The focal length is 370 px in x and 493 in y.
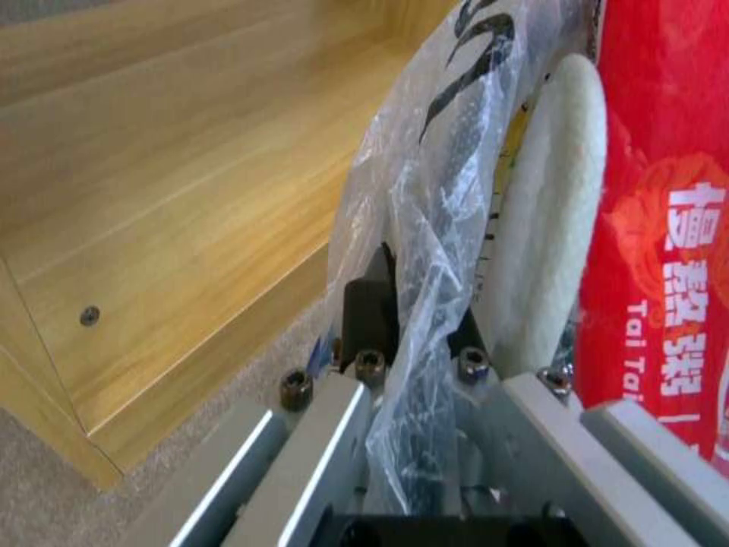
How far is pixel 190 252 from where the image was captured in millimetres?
345

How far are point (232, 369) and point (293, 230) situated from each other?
122mm

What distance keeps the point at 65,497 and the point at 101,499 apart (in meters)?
0.03

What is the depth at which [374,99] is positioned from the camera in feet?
1.71

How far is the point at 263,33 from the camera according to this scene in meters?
0.54

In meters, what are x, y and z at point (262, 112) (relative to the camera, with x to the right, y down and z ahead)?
(-0.125, -0.153, 0.458)

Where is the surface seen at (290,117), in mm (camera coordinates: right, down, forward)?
(-91, -150, 466)

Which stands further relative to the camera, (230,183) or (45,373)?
(230,183)

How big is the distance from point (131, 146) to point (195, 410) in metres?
0.22

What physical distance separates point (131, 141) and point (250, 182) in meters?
0.13

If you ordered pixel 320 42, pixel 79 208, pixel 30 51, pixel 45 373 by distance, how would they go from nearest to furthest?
pixel 45 373, pixel 79 208, pixel 30 51, pixel 320 42

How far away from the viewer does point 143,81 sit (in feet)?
1.43

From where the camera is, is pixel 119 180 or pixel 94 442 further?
pixel 119 180

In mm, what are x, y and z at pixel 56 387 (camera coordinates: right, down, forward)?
(-220, 60, 264)

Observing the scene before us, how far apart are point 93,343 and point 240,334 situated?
0.374ft

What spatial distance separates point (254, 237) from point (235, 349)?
0.08m

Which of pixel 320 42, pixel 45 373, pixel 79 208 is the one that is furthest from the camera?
pixel 320 42

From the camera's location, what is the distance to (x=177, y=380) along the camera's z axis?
31.0cm

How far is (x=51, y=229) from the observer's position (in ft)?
1.06

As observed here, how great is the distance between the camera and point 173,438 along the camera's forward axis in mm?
349

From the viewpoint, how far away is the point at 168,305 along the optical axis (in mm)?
317

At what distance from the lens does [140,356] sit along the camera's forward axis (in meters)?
0.29
